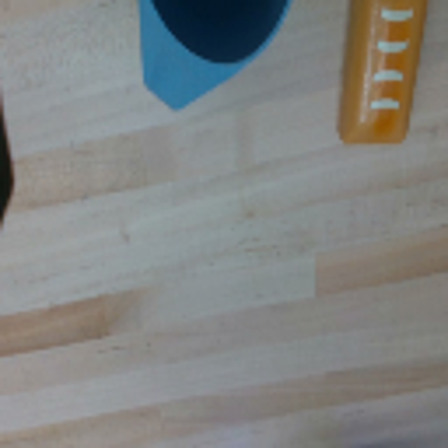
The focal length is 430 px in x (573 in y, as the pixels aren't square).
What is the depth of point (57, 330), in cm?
41.1
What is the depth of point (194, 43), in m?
0.226
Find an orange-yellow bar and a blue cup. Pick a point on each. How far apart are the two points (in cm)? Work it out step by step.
Orange-yellow bar: pixel (386, 36), depth ≈ 29.1 cm
Blue cup: pixel (190, 47), depth ≈ 22.1 cm
Difference in the image plane ≈ 12.8 cm
Depth difference = 29.1 − 22.1 = 7.0 cm
Total distance = √(difference in the image plane² + depth difference²) = √(12.8² + 7.0²) = 14.6 cm
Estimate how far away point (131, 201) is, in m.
0.362
